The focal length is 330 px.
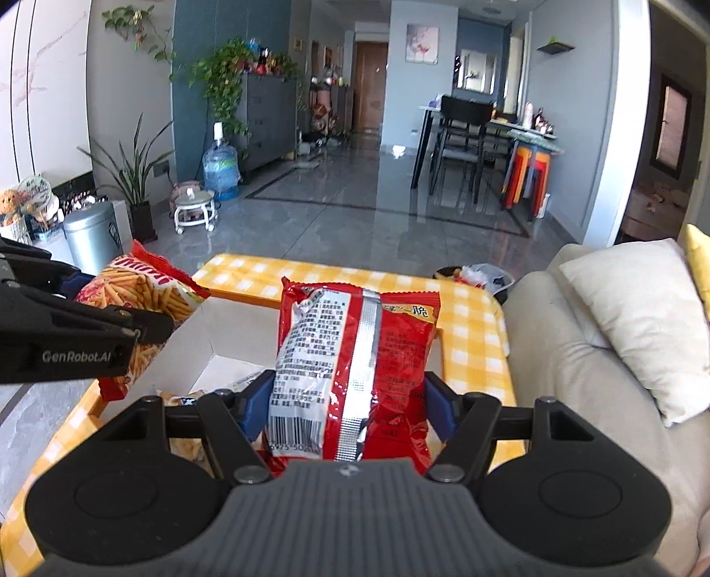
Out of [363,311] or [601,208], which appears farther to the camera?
[601,208]

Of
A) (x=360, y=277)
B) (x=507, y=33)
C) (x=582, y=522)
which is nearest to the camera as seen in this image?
(x=582, y=522)

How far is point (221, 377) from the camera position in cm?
40.6

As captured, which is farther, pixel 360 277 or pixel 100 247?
pixel 100 247

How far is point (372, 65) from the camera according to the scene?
4.469 m

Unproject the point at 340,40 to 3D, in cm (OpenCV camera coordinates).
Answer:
(-16.7, -425.9, 425.7)

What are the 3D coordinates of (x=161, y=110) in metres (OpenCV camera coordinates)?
(-1.257, -1.257, 1.682)

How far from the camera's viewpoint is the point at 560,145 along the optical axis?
212.3 cm

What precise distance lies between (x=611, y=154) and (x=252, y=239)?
2.221 metres

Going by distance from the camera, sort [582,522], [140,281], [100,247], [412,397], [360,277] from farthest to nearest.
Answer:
[100,247]
[360,277]
[140,281]
[412,397]
[582,522]

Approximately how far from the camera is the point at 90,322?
0.103m

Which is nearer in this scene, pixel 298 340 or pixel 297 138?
pixel 298 340

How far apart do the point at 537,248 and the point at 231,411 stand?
2259 mm

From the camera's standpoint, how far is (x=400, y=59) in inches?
141.32

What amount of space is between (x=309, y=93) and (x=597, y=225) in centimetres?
411.6

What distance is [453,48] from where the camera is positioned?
332.3cm

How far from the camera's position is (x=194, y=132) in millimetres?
2098

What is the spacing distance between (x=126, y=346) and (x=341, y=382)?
3.58 inches

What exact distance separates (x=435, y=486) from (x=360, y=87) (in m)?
5.897

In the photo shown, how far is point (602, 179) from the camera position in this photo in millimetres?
1542

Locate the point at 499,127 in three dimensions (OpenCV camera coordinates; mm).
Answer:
(1248, -1439, 2317)

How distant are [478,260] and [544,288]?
104.6 centimetres

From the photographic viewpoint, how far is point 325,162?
338.2cm
